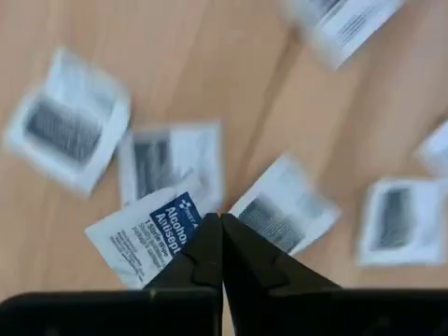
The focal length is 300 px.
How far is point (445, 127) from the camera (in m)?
0.17
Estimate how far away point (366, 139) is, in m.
0.17
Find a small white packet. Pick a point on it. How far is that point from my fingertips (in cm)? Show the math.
Where the fingertips would meet: at (217, 224), depth ≈ 11.0 cm
Small white packet: at (281, 208), depth ≈ 16.6 cm
Ahead = object depth − fingertip depth = 16.6 − 11.0 = 5.6 cm
Right of the fingertips ≈ 4.0 cm
Down from the fingertips ≈ 0.2 cm
Distance = √(ahead² + right² + down²) = √(5.6² + 4.0² + 0.2²) = 6.9 cm
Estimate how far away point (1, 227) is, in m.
0.15
